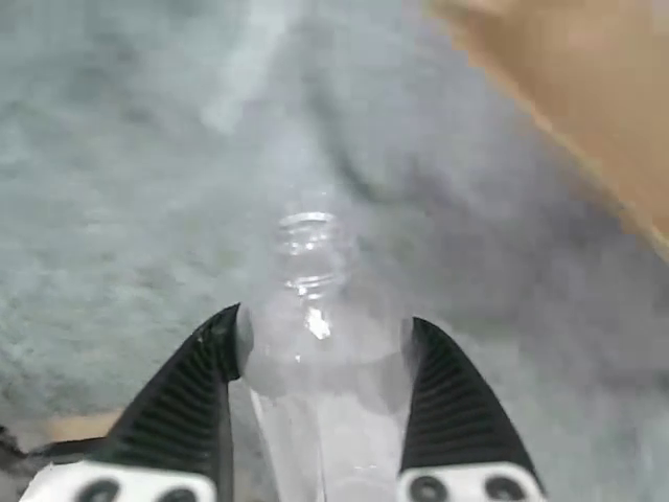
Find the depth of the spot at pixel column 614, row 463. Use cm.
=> About 18.7 cm
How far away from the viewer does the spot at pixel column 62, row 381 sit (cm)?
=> About 17.4 cm
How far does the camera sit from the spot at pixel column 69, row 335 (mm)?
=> About 165 mm
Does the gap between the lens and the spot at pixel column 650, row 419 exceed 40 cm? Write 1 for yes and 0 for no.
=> 0
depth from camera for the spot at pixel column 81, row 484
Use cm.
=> About 7.1 cm
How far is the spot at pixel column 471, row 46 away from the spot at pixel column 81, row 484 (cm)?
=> About 12.5 cm
